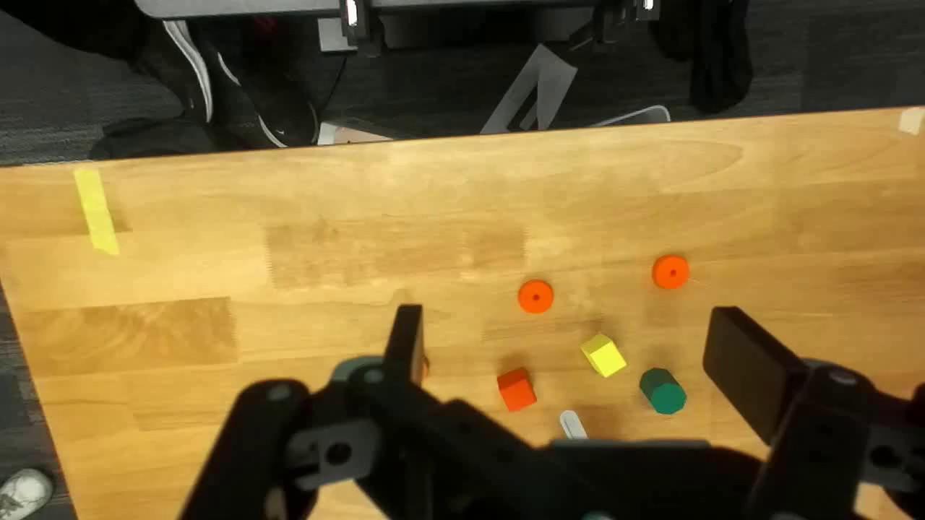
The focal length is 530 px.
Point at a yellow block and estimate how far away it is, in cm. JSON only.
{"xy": [602, 352], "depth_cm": 56.5}
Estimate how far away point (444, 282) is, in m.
0.565
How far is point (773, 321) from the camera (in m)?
0.596
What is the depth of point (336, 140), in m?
1.256
